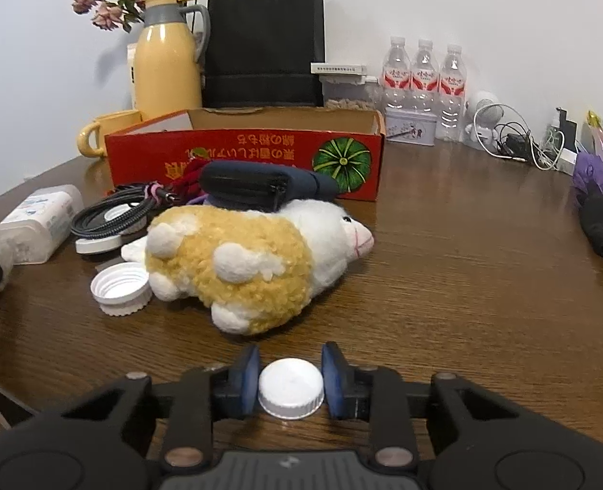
Guess how far the spot at pixel (210, 336) is from the lens.
Answer:
About 18.4 cm.
Which sits further from the lens, the spot at pixel (240, 178) or the spot at pixel (171, 171)?
Answer:
The spot at pixel (171, 171).
Say how far the spot at pixel (355, 427) is from the spot at pixel (210, 336).
Answer:
About 9.3 cm.
Tell me the distance from the viewpoint to the spot at pixel (110, 25).
Answer:
About 59.6 cm.
The spot at pixel (171, 171) and the spot at pixel (382, 424): distance?
Answer:
About 37.5 cm.
I want to know how far the spot at pixel (482, 121) is from the camera.
Answer:
About 66.6 cm.
